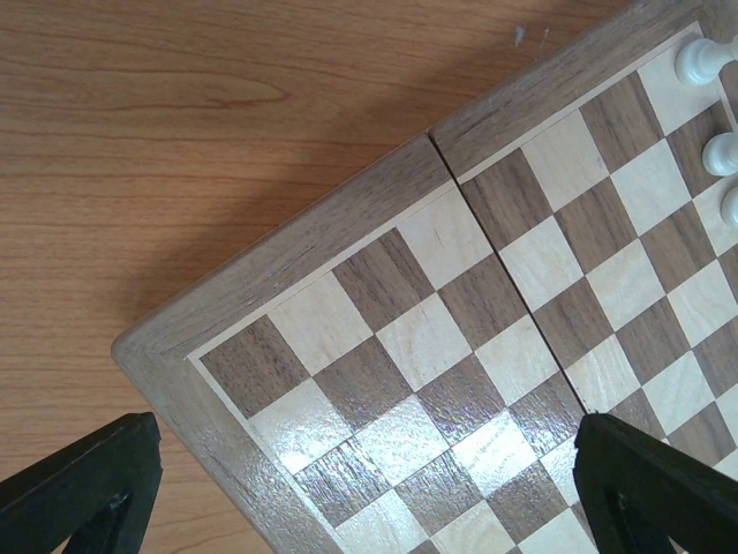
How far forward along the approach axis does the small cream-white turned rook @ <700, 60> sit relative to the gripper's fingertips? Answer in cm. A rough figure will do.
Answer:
about 13 centimeters
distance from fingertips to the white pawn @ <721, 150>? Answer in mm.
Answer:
about 194 millimeters
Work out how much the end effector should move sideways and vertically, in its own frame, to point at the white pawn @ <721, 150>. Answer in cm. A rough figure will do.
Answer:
15 centimeters right, 4 centimeters up
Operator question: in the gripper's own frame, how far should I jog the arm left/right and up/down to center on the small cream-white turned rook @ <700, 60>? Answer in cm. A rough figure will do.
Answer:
14 centimeters right, 8 centimeters up
